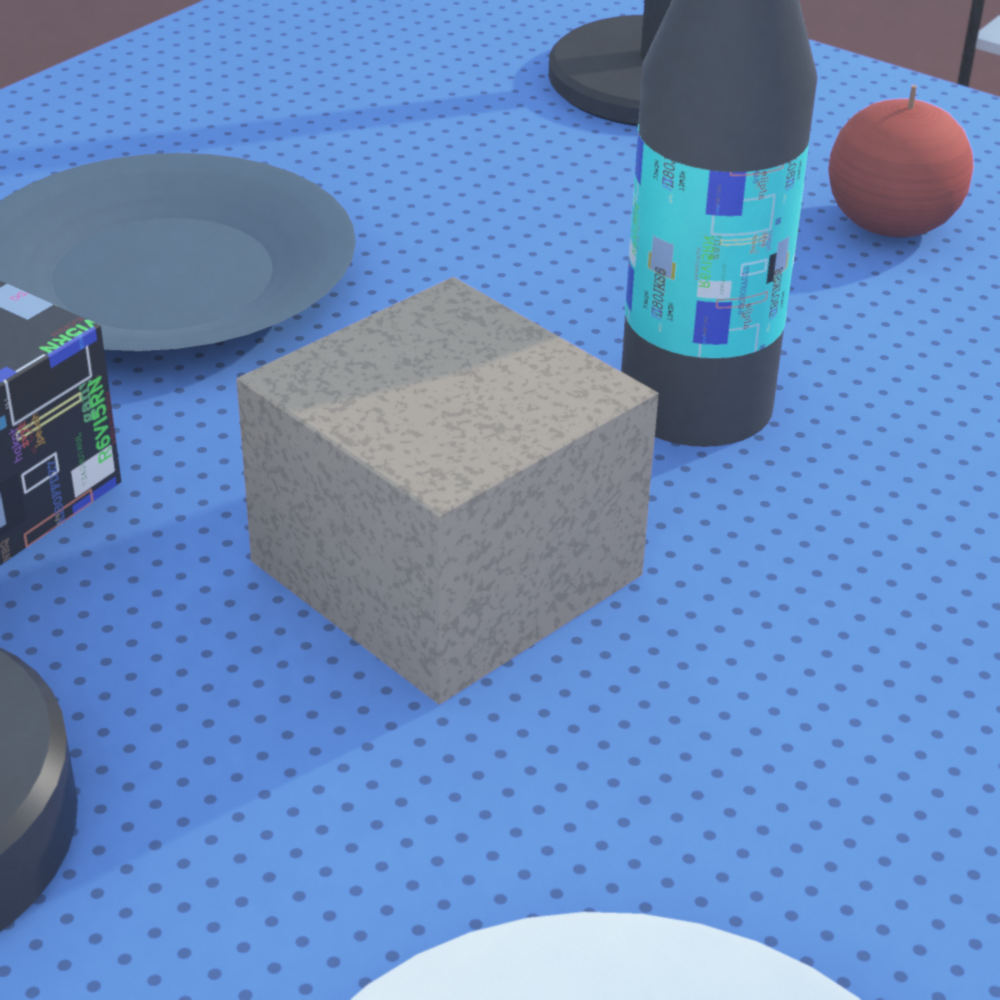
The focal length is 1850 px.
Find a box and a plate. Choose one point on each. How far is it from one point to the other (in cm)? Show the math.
Box: at (446, 482), depth ≈ 54.9 cm
Plate: at (175, 246), depth ≈ 79.9 cm
Gap in the image plane ≈ 16.2 cm
Depth gap = 79.9 − 54.9 = 25.0 cm
Straight-line distance = √(gap in the image plane² + depth gap²) = √(16.2² + 25.0²) = 29.8 cm
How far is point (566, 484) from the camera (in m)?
0.577
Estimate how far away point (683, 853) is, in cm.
53.8
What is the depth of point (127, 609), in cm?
61.8
